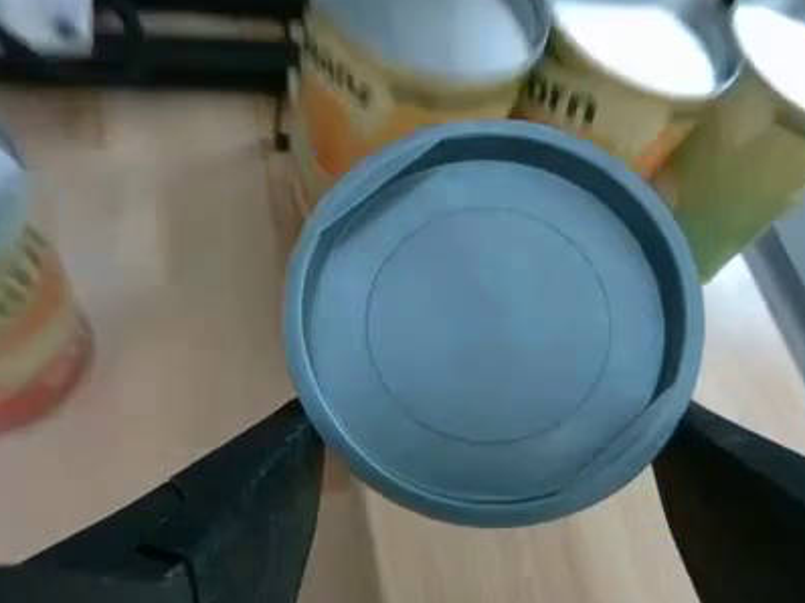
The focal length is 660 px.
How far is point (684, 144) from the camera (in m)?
0.232
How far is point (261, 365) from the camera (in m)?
0.266
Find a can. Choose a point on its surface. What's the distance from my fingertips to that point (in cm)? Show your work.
Where the fingertips would meet: pixel (505, 434), depth ≈ 10.9 cm
Can: pixel (638, 65), depth ≈ 19.0 cm
Ahead = object depth − fingertip depth = 19.0 − 10.9 = 8.1 cm
Right of the fingertips ≈ 4.6 cm
Down from the fingertips ≈ -9.3 cm
Total distance = √(ahead² + right² + down²) = √(8.1² + 4.6² + (-9.3)²) = 13.2 cm
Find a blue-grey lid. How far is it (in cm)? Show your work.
Location: (494, 306)
Opposite edges: (286, 323), (702, 323)
Span in the image = 702 − 286 = 416 px
Real span ≈ 6.3 cm
Depth = focal length × real span ÷ span in the image = 660 × 6.3 ÷ 416 = 10.0 cm
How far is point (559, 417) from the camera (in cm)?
10.1
